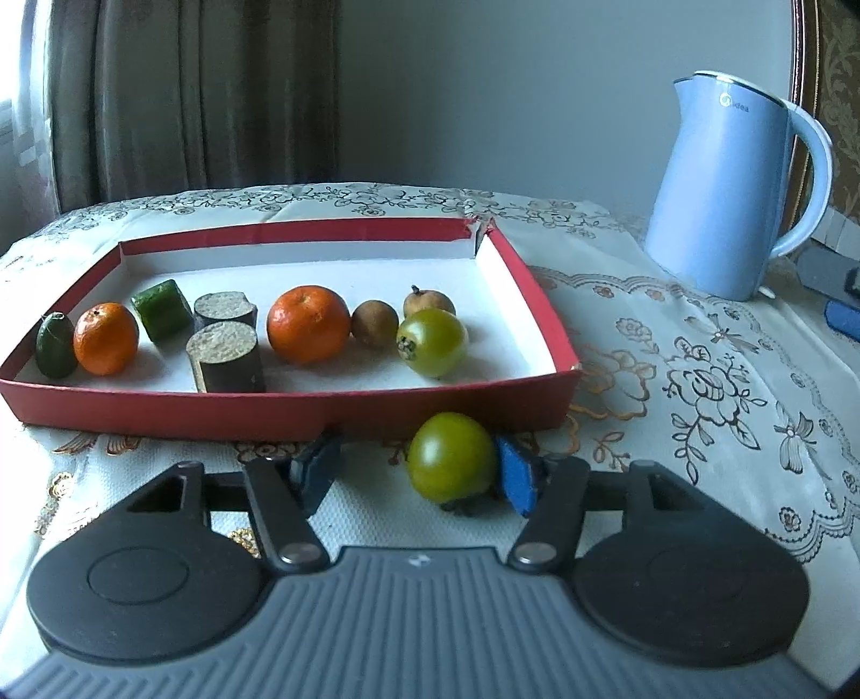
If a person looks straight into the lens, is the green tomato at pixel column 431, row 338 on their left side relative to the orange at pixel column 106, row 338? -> yes
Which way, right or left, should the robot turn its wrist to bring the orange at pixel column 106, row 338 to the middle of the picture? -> left
